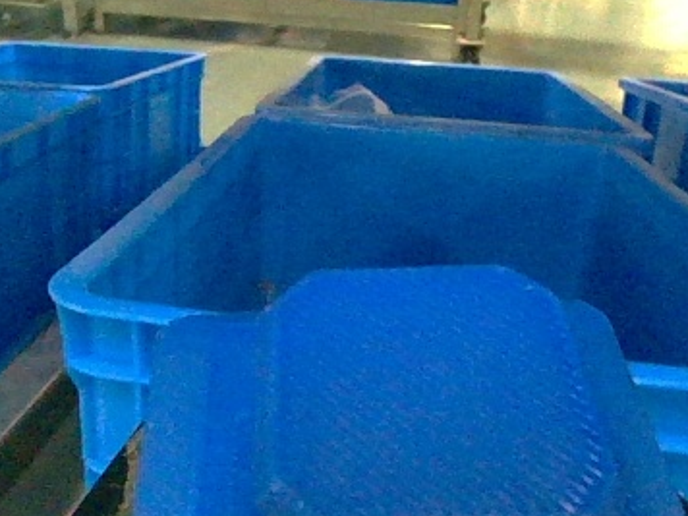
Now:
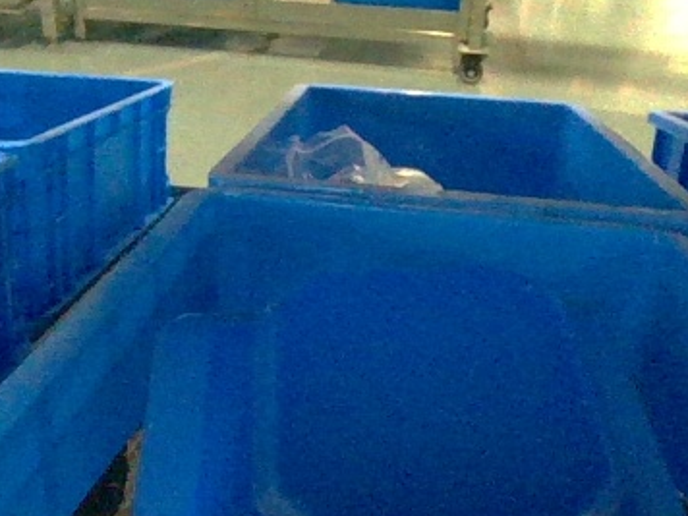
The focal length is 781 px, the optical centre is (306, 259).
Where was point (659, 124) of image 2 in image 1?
[627, 88]
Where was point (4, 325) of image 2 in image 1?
[88, 230]
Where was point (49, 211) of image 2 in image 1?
[116, 147]
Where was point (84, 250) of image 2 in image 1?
[138, 186]
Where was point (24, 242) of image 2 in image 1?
[99, 169]
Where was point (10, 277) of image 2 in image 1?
[92, 193]
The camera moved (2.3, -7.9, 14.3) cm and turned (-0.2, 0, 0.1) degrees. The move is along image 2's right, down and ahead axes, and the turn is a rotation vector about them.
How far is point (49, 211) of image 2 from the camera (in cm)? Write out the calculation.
Match in image 1: (116, 147)
Lens distortion: small
Without the rotation = (116, 147) rotated by (0.2, 0, -0.1) degrees = (116, 145)
Shift in x = 116 - 49 = 67 px
Pixels from centre = 116 - 306 = -190 px
Depth = (focal length × move right - pixels from centre × move ahead) / shift = (781 × 2.3 - (-190) × 14.3) / 67 = (1796.3 - (-2717)) / 67 = 4513.3 / 67 = 67.4 cm
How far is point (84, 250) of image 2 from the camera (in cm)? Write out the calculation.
Match in image 1: (138, 186)
Lens distortion: small
Without the rotation = (138, 186) rotated by (0.2, 0, -0.1) degrees = (138, 184)
Shift in y = 184 - 250 = -66 px
Pixels from centre = 184 - 259 = -75 px
Depth = (focal length × move down - pixels from centre × move ahead) / shift = (781 × (-7.9) - (-75) × 14.3) / (-66) = (-6169.9 - (-1072.5)) / (-66) = -5097.4 / (-66) = 77.2 cm
